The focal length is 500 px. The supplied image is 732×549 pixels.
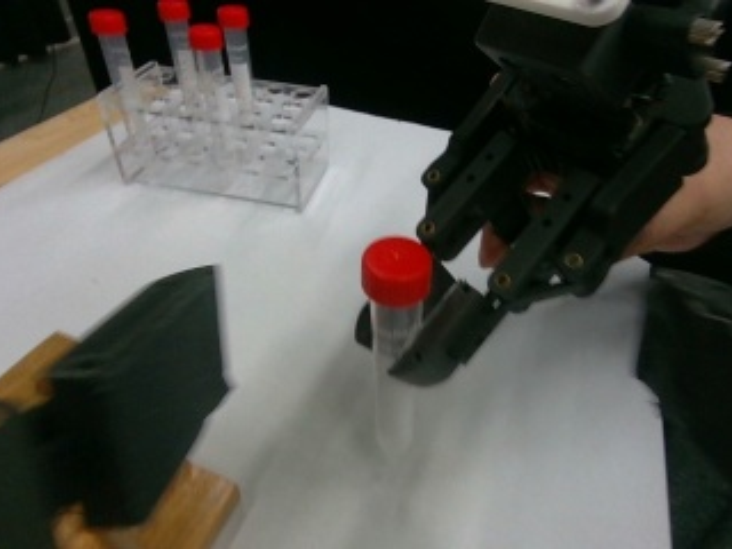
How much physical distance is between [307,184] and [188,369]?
13.15 inches

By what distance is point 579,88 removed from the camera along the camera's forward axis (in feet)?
0.48

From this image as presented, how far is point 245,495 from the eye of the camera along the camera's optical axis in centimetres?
23.2

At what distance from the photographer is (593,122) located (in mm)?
161

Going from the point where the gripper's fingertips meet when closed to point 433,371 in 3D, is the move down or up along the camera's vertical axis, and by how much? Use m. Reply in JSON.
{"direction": "down", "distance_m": 0.025}

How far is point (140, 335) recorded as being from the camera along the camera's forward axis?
0.242ft

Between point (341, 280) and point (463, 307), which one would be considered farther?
point (341, 280)

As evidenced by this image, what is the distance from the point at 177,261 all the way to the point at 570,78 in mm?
284

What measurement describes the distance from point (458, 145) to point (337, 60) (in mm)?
845

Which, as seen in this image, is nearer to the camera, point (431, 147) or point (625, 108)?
point (625, 108)

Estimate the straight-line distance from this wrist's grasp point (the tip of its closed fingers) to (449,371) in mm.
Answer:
63

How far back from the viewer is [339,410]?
0.875 ft

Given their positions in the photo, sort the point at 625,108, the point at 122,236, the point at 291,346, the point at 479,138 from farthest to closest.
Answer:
the point at 122,236 > the point at 291,346 > the point at 479,138 > the point at 625,108

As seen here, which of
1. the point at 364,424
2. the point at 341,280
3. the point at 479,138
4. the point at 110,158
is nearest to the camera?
the point at 479,138

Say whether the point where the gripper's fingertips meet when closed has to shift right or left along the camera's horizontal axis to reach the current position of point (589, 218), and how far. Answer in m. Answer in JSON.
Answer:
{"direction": "right", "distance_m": 0.056}

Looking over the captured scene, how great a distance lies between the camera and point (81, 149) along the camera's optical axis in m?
0.46

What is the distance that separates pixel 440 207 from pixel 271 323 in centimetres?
16.0

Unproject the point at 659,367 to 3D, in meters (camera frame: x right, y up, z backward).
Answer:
(0.047, -0.015, -0.077)

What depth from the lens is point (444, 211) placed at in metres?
0.19

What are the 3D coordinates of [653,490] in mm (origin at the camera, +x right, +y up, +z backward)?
(140, -106, -235)

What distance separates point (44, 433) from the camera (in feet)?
0.22

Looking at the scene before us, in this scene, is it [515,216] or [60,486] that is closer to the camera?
[60,486]

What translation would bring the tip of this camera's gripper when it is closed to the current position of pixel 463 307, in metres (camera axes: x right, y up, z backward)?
(0.017, -0.003, -0.046)

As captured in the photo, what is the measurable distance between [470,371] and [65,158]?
0.39 m

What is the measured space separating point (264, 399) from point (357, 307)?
0.282 feet

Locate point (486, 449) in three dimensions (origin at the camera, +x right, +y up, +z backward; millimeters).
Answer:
(61, -90, -251)

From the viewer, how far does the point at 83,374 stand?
0.07 m
